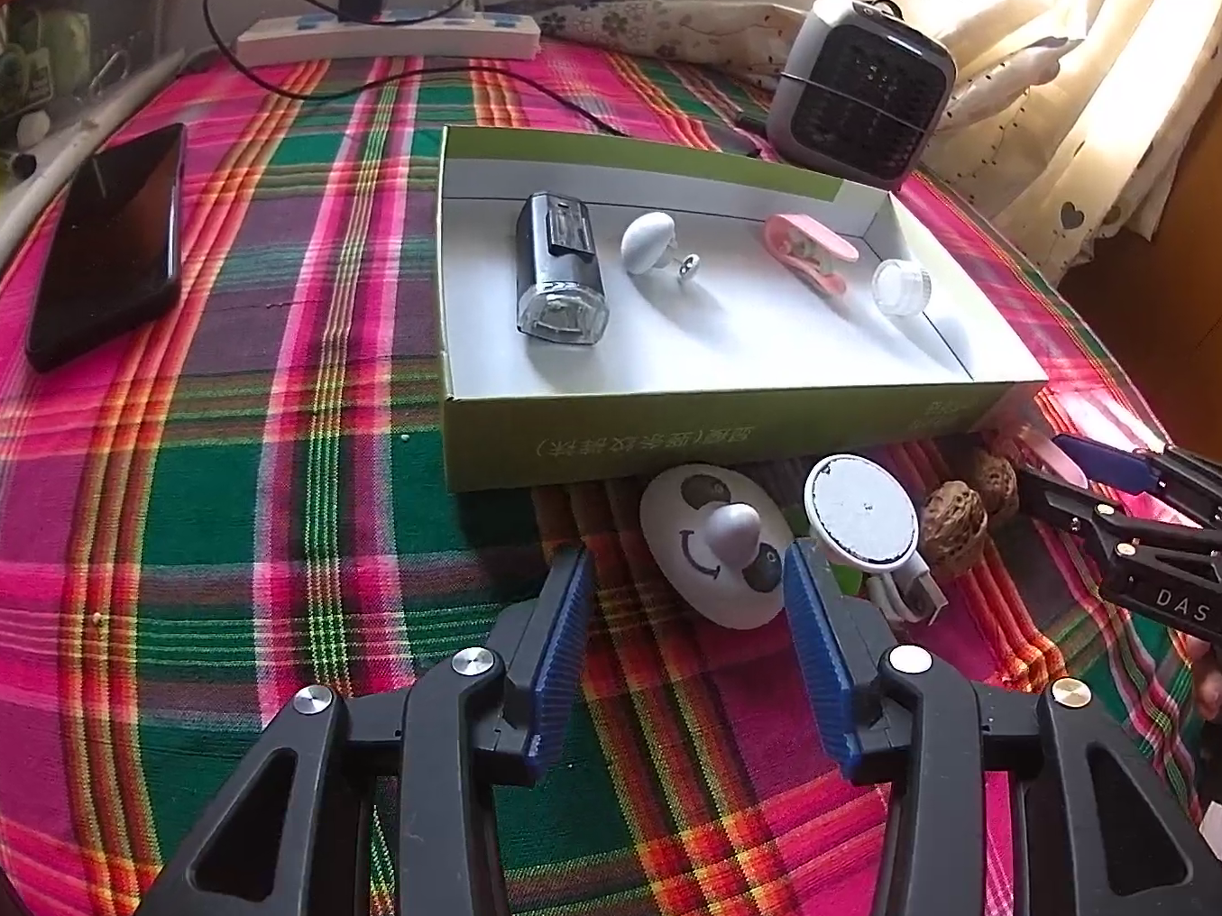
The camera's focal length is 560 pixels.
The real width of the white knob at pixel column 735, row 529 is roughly 0.013 meters.
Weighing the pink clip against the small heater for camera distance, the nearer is the pink clip.
